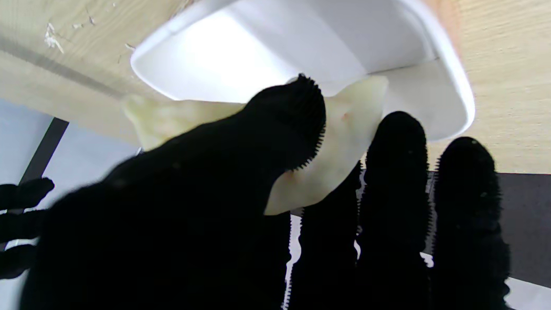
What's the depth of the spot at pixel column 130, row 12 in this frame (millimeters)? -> 195 mm.
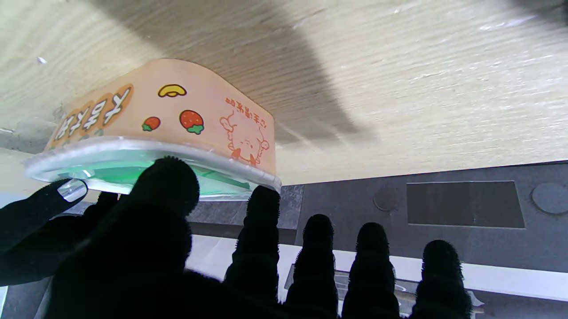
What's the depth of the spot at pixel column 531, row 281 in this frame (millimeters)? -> 249 mm.
